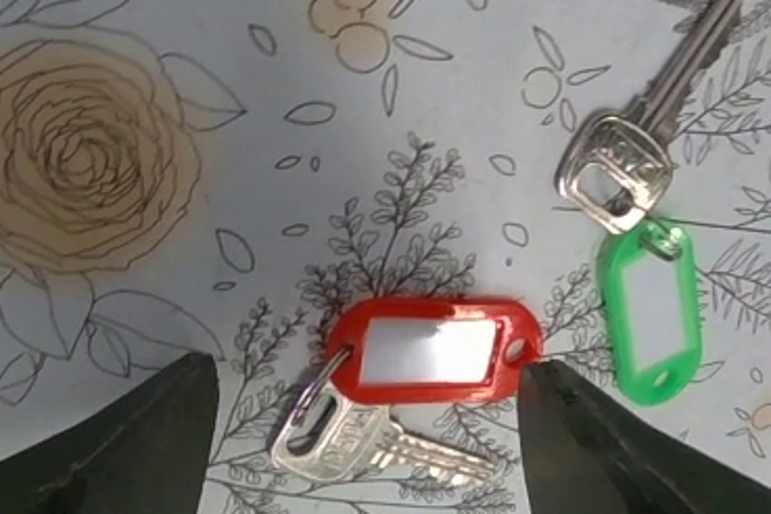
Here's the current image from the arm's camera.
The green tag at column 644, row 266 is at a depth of 17.4 centimeters.
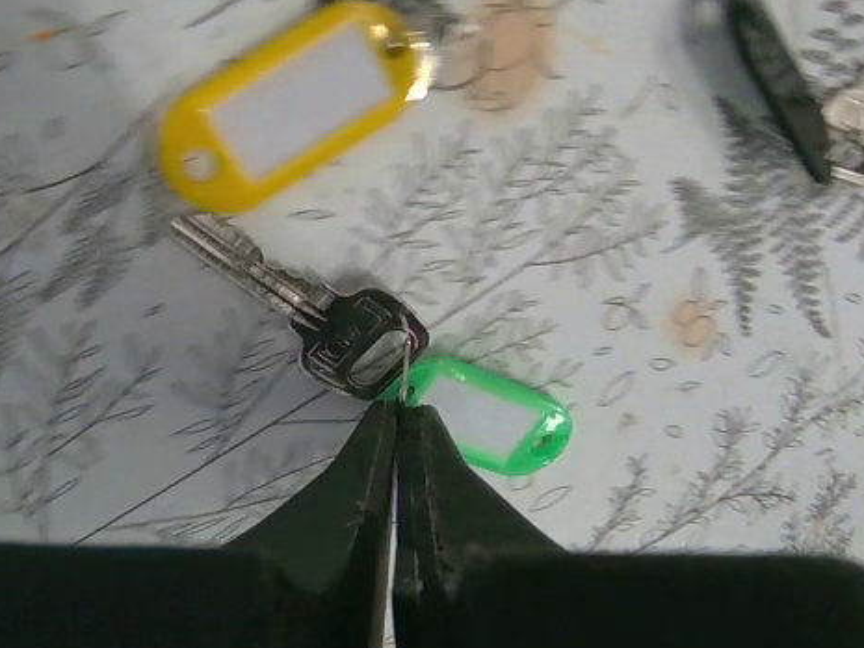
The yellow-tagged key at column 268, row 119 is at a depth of 12.4 centimeters.
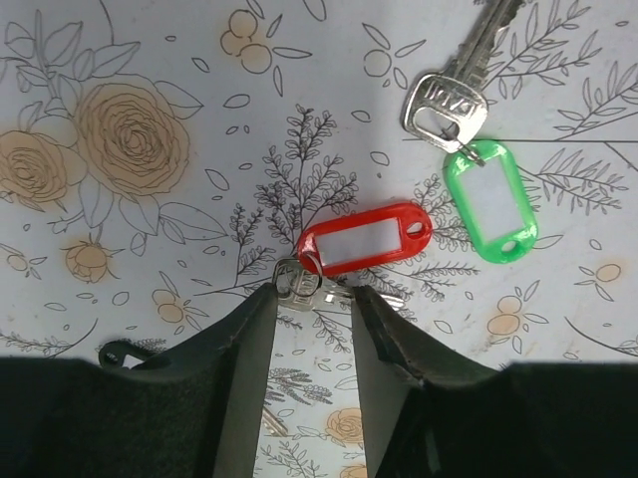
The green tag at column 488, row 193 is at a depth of 13.0 centimeters.
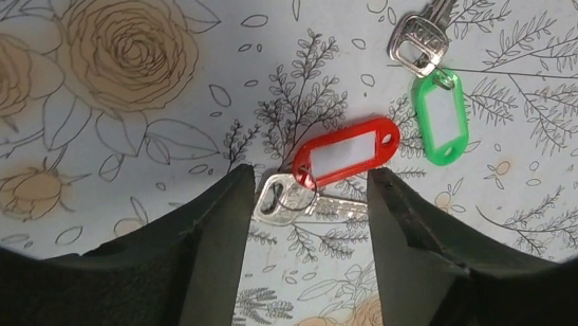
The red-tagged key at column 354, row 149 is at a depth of 16.8 centimeters.
